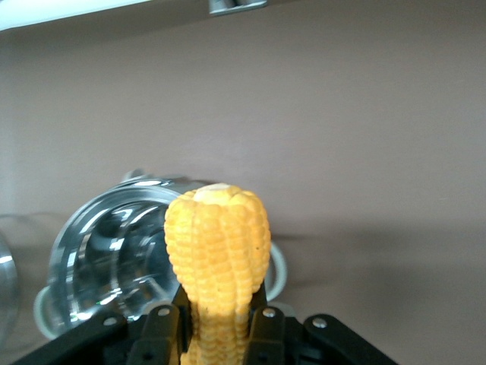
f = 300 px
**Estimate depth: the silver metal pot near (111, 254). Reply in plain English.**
Estimated at 15.1 inches.

